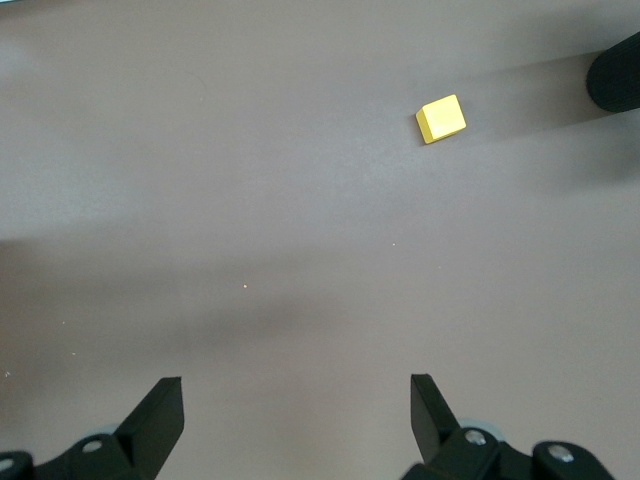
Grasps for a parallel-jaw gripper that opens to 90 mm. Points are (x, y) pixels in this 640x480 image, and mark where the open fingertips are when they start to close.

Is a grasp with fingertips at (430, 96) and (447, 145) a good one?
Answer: Yes

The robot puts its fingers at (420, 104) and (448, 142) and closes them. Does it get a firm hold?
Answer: Yes

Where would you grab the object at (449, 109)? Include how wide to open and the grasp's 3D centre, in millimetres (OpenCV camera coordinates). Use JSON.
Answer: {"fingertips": [[430, 95], [445, 147]], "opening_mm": 80, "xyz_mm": [172, -179, 573]}

